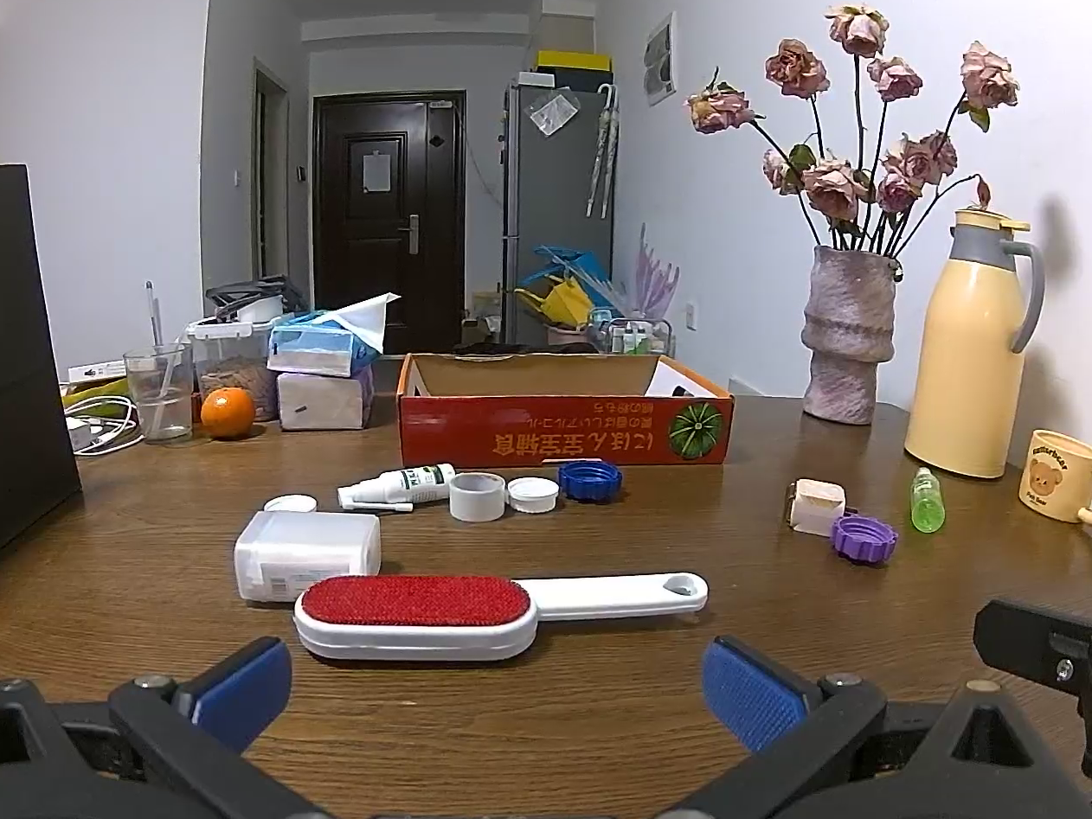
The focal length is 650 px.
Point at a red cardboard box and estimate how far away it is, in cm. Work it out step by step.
Position in the image: (513, 411)
Edges: (398, 411), (733, 411)
Span in the image = 733 - 398 = 335 px
True span ≈ 32.2 cm
Distance from the camera = focal length × true span / span in the image = 650 × 32.2 / 335 = 62.5 cm
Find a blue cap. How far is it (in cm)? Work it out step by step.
Position in the image: (590, 481)
Edges: (559, 482), (621, 482)
Span in the image = 621 - 559 = 62 px
True span ≈ 5.2 cm
Distance from the camera = focal length × true span / span in the image = 650 × 5.2 / 62 = 54.5 cm
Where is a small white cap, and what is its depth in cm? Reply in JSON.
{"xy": [533, 496], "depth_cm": 51.1}
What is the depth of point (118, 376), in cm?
72.6
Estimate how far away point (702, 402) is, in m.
0.602
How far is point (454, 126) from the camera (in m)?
4.361
